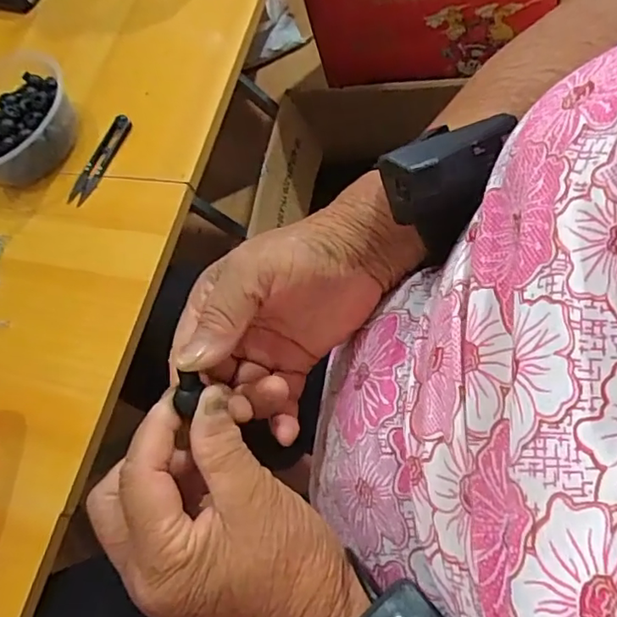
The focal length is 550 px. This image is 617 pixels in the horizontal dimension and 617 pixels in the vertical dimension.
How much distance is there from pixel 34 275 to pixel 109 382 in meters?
0.142

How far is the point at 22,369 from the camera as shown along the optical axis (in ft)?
1.549

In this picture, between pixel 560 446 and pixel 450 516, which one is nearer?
pixel 560 446

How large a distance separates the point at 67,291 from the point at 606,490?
1.523 feet

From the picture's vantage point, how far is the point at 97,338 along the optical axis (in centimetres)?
47.2

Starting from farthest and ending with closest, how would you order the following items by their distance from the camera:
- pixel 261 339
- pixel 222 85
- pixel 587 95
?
1. pixel 222 85
2. pixel 261 339
3. pixel 587 95

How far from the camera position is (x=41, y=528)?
0.419 meters

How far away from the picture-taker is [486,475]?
0.190m

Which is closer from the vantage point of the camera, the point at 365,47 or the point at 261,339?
the point at 261,339

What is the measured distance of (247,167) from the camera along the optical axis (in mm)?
1111

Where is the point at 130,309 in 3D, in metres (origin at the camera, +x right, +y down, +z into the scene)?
(-0.153, 0.001, 0.475)

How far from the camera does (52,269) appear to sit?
1.680 ft

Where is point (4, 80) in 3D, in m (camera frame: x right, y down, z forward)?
(-0.311, -0.234, 0.566)

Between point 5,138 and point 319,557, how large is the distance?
0.509 m

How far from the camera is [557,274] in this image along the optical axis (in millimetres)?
168

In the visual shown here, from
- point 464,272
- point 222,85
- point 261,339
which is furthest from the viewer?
point 222,85

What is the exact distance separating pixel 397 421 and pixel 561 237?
0.120 meters

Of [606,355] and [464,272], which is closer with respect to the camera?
[606,355]

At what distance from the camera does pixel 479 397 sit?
19.8cm

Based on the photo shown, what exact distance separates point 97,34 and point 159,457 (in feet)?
1.875

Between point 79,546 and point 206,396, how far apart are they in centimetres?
32.5

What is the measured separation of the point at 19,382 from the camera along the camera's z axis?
46.9cm

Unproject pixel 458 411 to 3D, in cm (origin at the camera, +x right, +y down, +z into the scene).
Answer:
(5.5, 3.8, 20.5)
